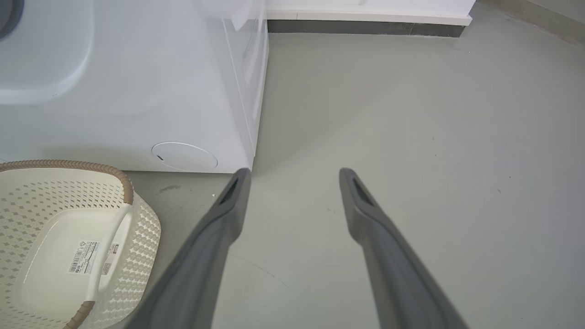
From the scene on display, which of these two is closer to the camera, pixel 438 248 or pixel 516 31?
pixel 438 248

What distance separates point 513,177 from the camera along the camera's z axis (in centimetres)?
49.1

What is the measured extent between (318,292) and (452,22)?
2.980 feet

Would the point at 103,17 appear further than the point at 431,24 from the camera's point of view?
No

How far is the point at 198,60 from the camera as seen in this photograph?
0.241m

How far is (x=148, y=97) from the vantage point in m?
0.288

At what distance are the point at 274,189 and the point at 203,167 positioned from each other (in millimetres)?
152

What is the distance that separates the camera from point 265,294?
383 millimetres

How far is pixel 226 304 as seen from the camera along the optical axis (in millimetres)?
375

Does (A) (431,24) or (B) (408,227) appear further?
(A) (431,24)

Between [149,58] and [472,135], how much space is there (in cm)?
68.6

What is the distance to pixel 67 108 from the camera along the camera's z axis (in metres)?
0.308

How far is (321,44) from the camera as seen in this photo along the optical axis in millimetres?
763

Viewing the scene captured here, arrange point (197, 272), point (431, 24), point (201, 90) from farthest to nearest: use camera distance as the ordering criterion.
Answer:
point (431, 24), point (201, 90), point (197, 272)

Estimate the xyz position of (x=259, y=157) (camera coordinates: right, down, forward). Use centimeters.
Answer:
(-7.3, -0.9, 52.8)

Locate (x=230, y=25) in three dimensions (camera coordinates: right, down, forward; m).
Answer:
(-0.079, -0.176, 0.290)

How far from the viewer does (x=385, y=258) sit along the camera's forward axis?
6.7cm

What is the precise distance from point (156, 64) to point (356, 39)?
0.724 m

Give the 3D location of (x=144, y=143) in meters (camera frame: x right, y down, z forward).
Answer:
(-0.249, -0.031, 0.379)

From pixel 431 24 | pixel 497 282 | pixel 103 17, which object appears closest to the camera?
pixel 103 17

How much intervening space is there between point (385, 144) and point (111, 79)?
20.73 inches

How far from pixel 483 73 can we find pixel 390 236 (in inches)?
34.71

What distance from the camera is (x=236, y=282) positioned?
393 mm
